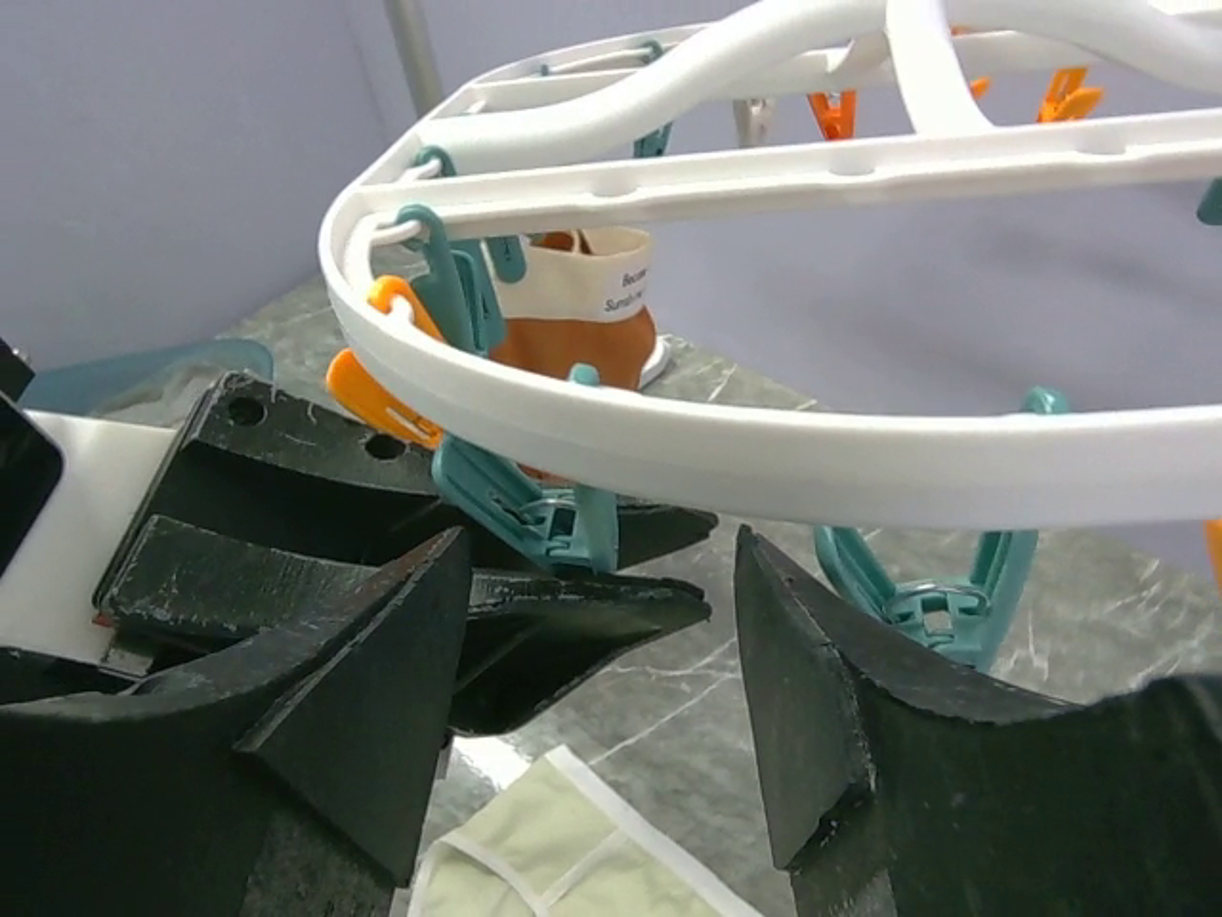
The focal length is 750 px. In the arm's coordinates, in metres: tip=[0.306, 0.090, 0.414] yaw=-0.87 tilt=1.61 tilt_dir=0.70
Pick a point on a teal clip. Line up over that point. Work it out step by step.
Teal clip: pixel (566, 526)
Where the gripper would land: (598, 547)
Offset right in the image ≈ -0.009 m
Offset up in the image ≈ 0.014 m
Image right, in the arm's axes = (cos(yaw), sin(yaw)) = (cos(-0.87), sin(-0.87)) = (0.645, -0.764)
Image up, in the arm's axes = (-sin(yaw), cos(yaw)) = (0.764, 0.645)
Move = offset right * image right + offset up * image up = -0.009 * (0.645, -0.764) + 0.014 * (0.764, 0.645) = (0.005, 0.016) m
New position = tip + move = (0.306, 0.090) + (0.005, 0.016) = (0.311, 0.106) m
Distance to move = sqrt(0.005^2 + 0.016^2) = 0.017 m
Lined up before the move (within 0.02 m)? 0.017 < 0.02, so yes
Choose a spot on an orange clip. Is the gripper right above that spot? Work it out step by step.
Orange clip: pixel (354, 400)
Where the gripper would land: (598, 547)
Offset right in the image ≈ -0.060 m
Offset up in the image ≈ 0.041 m
Image right, in the arm's axes = (cos(yaw), sin(yaw)) = (cos(-0.87), sin(-0.87)) = (0.645, -0.764)
Image up, in the arm's axes = (-sin(yaw), cos(yaw)) = (0.764, 0.645)
Move = offset right * image right + offset up * image up = -0.060 * (0.645, -0.764) + 0.041 * (0.764, 0.645) = (-0.007, 0.072) m
New position = tip + move = (0.306, 0.090) + (-0.007, 0.072) = (0.299, 0.162) m
Distance to move = sqrt((-0.007)^2 + 0.072^2) = 0.072 m
Lined up (within 0.02 m)? 0.072 >= 0.02, so no
